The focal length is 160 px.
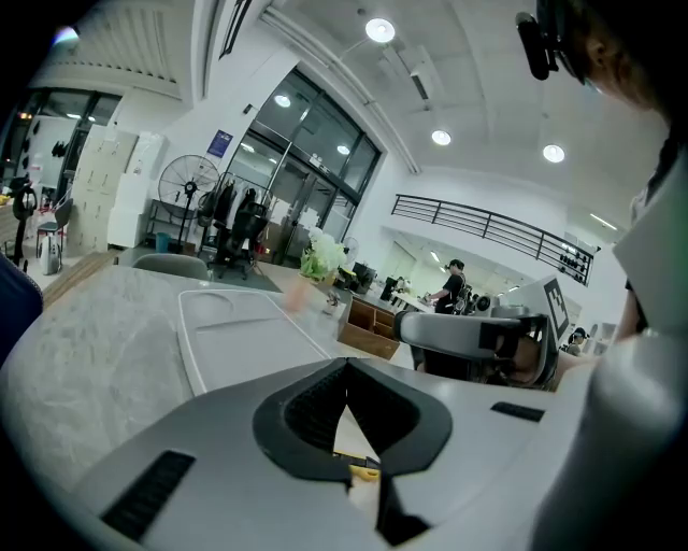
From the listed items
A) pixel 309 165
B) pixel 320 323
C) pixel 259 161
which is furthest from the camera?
pixel 309 165

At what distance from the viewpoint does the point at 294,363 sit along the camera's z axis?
23.0 centimetres

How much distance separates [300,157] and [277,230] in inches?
69.08

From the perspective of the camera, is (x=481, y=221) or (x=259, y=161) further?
(x=481, y=221)

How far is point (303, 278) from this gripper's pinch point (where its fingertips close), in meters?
0.46

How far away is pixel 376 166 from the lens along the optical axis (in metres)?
4.49

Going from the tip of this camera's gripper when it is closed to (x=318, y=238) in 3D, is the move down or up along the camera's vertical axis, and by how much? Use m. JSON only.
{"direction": "up", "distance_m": 0.168}

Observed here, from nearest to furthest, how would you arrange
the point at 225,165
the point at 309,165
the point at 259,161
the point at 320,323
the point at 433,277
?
the point at 320,323
the point at 225,165
the point at 259,161
the point at 309,165
the point at 433,277

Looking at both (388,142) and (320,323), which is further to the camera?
(388,142)

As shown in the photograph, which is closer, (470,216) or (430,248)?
(470,216)

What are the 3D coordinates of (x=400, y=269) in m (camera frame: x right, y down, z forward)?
(2.625, -0.339, 7.218)

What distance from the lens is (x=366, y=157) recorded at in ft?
14.21

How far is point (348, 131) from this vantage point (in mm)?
3618

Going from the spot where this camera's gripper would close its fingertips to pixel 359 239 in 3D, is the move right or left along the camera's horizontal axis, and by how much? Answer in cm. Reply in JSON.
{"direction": "right", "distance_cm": 49.7}

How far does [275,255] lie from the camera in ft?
12.35

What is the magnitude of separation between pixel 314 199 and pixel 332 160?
118.8 centimetres

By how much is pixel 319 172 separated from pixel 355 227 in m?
1.80

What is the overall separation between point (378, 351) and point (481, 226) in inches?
197.19

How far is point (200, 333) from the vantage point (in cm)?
18.7

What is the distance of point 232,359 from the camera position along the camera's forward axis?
0.18 m

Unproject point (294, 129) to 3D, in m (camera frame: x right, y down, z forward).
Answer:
(-1.096, -3.286, 2.801)

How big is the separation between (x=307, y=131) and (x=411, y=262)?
21.184 ft

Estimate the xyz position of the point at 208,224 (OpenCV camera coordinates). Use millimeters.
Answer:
(-2300, -897, 2225)

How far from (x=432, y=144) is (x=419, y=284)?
16.987 ft

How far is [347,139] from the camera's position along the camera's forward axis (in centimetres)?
370.0

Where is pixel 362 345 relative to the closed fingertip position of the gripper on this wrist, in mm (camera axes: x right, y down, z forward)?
(54, 167, 383)

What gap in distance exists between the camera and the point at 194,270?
467 millimetres
